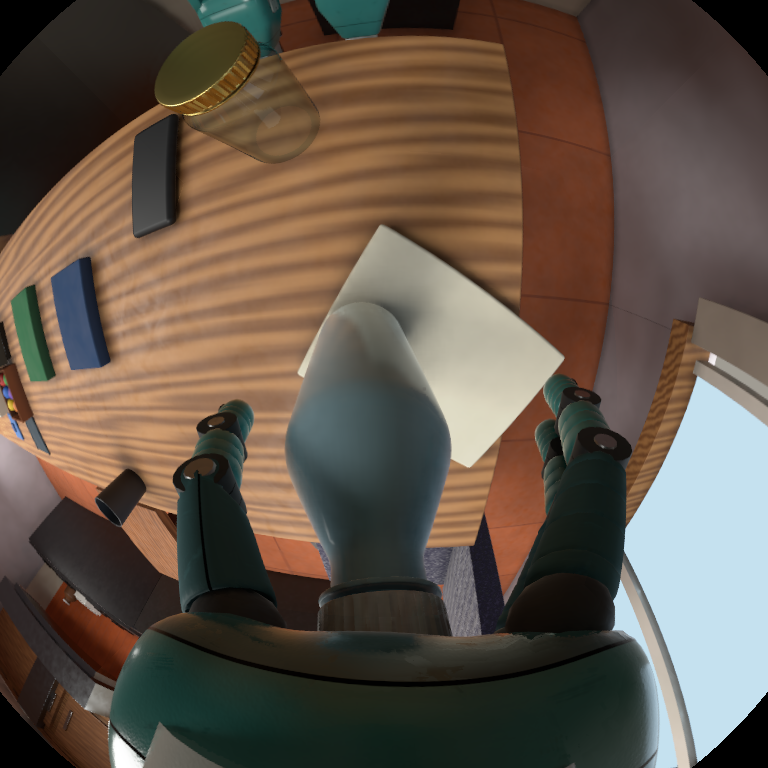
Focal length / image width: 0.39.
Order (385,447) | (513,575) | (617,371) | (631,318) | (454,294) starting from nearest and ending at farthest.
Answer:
(385,447) < (454,294) < (631,318) < (617,371) < (513,575)

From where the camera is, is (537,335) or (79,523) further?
(79,523)

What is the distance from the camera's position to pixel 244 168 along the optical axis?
19.3 centimetres

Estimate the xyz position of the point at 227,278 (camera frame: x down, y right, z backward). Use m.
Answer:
(-0.098, -0.146, -0.238)

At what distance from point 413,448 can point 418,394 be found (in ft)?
0.07

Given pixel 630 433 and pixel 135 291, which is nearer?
pixel 135 291

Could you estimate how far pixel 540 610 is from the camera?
30mm

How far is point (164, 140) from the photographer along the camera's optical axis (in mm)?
162

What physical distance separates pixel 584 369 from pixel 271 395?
3.843ft

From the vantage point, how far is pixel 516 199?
19.5 cm

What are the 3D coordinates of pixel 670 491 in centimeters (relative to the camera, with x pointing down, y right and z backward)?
(30.1, 80.3, -51.4)

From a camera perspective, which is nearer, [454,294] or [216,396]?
[454,294]

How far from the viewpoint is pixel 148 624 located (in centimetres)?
112.5

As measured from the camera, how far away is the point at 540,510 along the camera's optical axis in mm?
1346

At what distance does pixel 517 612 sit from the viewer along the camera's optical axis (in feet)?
0.11

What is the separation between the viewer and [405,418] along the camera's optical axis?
0.09 meters

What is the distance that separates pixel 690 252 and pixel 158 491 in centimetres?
134.1

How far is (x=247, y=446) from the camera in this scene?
1.045 ft

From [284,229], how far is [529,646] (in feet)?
0.90

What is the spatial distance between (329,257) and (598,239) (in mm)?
1085

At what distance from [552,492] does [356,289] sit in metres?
0.20

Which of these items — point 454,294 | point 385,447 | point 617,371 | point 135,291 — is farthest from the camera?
point 617,371

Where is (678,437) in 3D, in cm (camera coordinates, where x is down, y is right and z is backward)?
(14.6, 80.2, -51.4)
